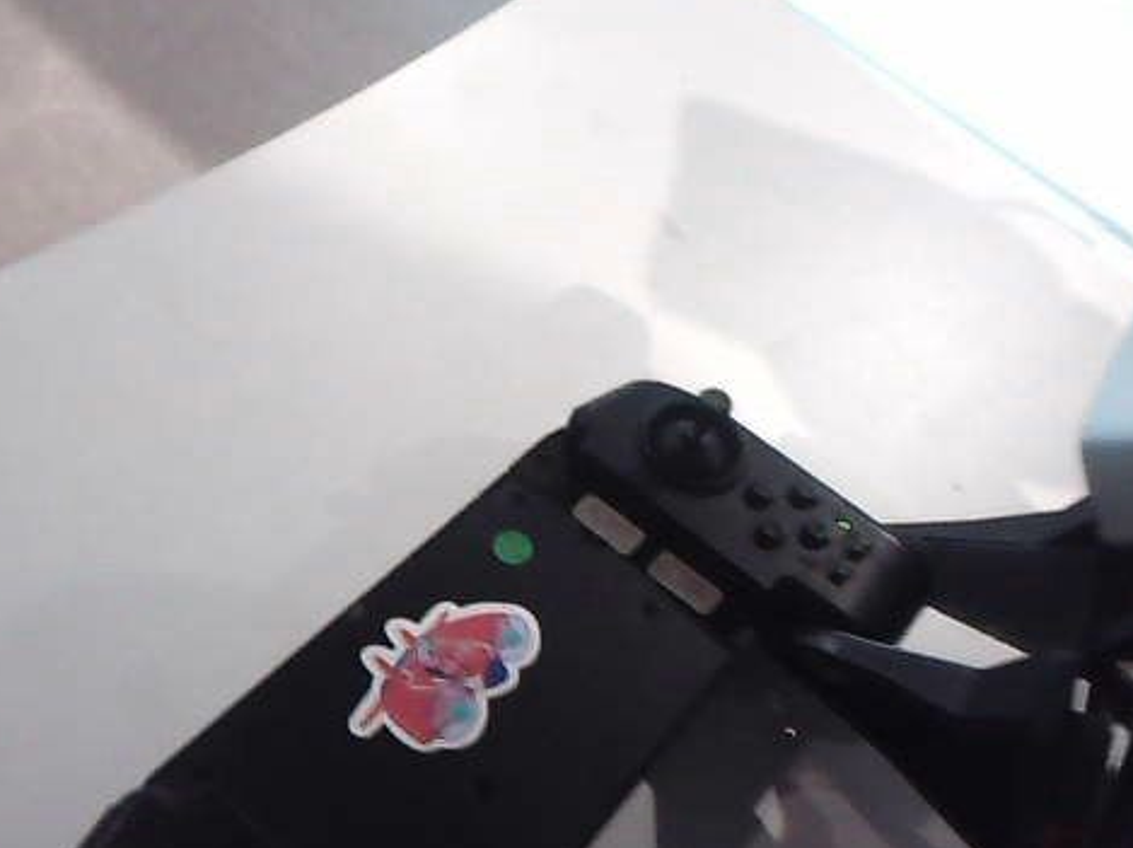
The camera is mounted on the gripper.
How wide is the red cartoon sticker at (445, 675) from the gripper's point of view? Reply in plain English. My estimate is 0.038m.
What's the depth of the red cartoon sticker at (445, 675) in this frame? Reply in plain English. The depth is 0.265m.
